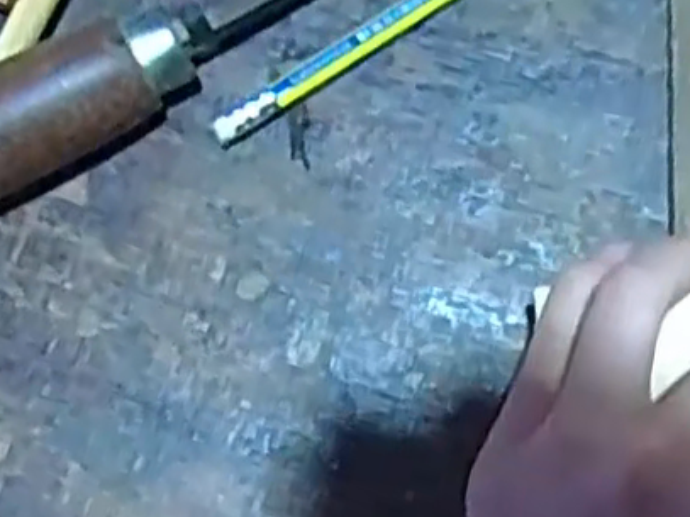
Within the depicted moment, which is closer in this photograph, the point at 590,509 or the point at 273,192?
the point at 590,509

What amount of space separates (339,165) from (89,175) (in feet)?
0.231

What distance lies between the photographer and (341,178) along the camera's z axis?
309mm

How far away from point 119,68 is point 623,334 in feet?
0.492

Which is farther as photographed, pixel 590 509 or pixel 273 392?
pixel 273 392

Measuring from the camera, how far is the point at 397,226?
0.998 feet

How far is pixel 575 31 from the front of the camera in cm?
30.9

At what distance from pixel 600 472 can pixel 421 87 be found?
5.36 inches

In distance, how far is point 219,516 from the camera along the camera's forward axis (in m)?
0.291

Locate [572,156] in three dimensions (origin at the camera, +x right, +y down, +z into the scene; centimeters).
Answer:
(6.4, -2.8, 30.2)

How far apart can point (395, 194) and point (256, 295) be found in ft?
0.156

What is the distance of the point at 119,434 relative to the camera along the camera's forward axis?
11.78 inches

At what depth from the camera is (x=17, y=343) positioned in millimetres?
307

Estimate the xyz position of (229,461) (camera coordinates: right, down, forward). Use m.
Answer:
(-0.030, 0.054, 0.294)

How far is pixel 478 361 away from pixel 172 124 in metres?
0.110

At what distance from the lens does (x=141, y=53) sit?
0.967 ft

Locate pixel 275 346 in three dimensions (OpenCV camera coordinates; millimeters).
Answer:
(-18, 24, 301)

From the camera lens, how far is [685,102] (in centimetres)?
28.9

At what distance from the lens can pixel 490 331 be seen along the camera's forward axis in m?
0.294

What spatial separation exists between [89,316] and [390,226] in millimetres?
86

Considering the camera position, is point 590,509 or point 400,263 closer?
point 590,509
